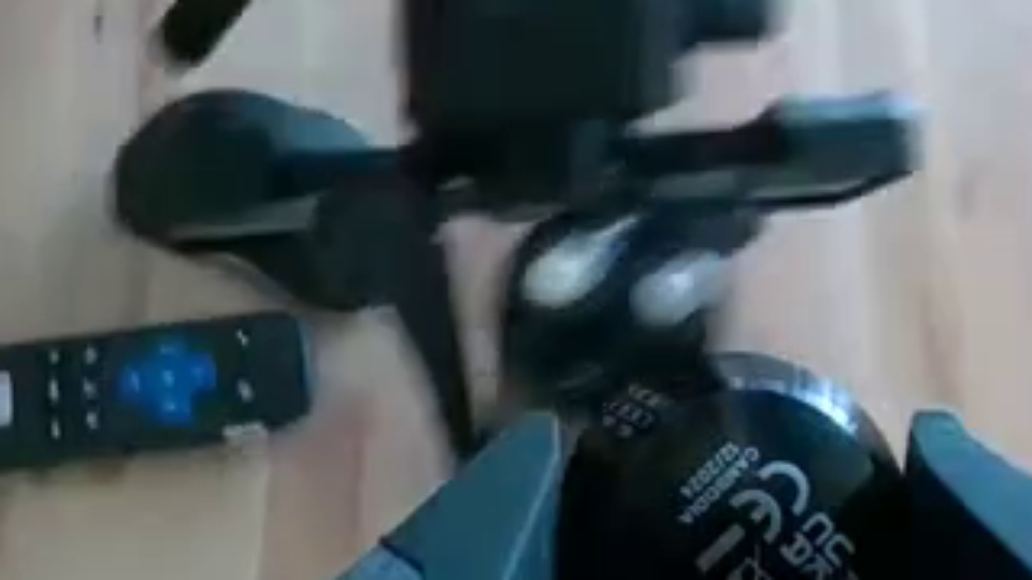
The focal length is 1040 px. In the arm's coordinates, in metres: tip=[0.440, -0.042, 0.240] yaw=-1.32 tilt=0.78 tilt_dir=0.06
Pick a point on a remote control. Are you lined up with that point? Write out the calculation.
Remote control: at (185, 385)
Spot straight below the gripper: (747, 465)
Gap right in the image ≈ -0.120 m
Gap up in the image ≈ 0.077 m
Image right, in the arm's axes = (cos(yaw), sin(yaw)) = (cos(-1.32), sin(-1.32)) = (0.248, -0.969)
Image up, in the arm's axes = (-sin(yaw), cos(yaw)) = (0.969, 0.248)
Move = gap right × image right + gap up × image up = -0.120 × (0.248, -0.969) + 0.077 × (0.969, 0.248) = (0.045, 0.135) m
New position = tip + move = (0.440, -0.042) + (0.045, 0.135) = (0.485, 0.093) m
Length of the move = √(0.045² + 0.135²) = 0.142 m
Lined up (within 0.02 m)? 0.142 ≥ 0.02, so no
